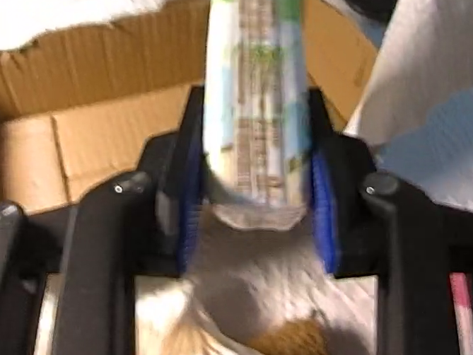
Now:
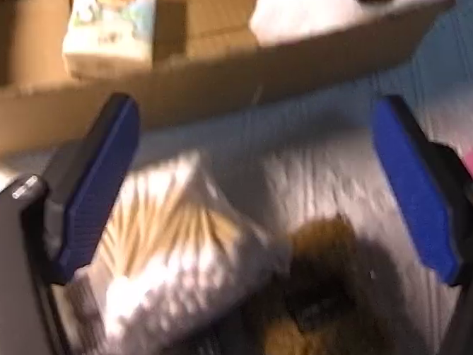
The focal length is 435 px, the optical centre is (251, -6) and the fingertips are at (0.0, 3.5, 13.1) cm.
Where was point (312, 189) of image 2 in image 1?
[288, 290]
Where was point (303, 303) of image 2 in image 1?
out of view
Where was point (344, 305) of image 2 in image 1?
out of view
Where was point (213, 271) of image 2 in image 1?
out of view
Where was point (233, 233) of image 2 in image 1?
[221, 350]
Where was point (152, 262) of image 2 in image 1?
out of view
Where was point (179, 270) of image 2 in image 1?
out of view
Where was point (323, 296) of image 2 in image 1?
out of view
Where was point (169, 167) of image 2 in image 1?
[163, 294]
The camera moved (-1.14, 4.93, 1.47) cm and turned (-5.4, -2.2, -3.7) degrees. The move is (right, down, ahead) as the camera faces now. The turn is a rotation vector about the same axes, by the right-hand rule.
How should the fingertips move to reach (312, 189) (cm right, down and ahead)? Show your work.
Match in image 1: (288, 290)
Lens distortion: too large to triangulate
Estimated depth ≈ 19.8 cm
Right of the camera ≈ 3.0 cm
Down from the camera ≈ 9.7 cm
From the fingertips = (right, down, depth) - fingertips = (3.0, 9.7, 19.8) - (0.0, 3.5, 13.1) = (3.0, 6.2, 6.7) cm
Between the fingers? no
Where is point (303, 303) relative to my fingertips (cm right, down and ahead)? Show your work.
Match in image 1: out of view, so can't triangulate
Estimated depth ≈ 13.0 cm
Right of the camera ≈ 1.9 cm
Down from the camera ≈ 11.5 cm
From the fingertips = (right, down, depth) - fingertips = (1.9, 11.5, 13.0) - (0.0, 3.5, 13.1) = (1.9, 8.0, -0.1) cm
Between the fingers? no
